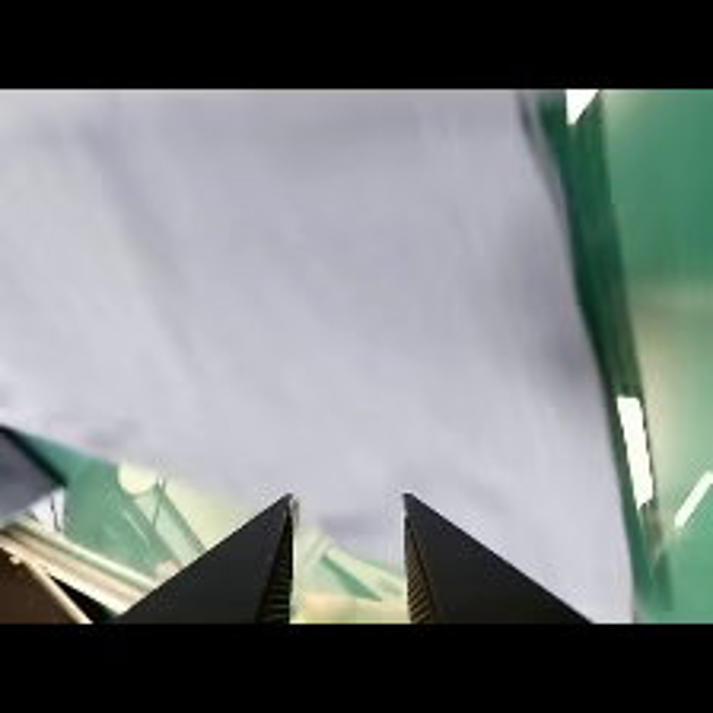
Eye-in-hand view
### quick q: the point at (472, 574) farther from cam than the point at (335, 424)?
No

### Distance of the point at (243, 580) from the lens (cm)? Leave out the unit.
12.2

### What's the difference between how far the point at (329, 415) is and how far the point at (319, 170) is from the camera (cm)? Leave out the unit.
8.2

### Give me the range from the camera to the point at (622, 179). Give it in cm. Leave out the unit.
15.3

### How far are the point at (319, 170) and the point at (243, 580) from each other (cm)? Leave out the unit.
11.5

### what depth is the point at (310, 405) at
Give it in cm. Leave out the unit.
27.5

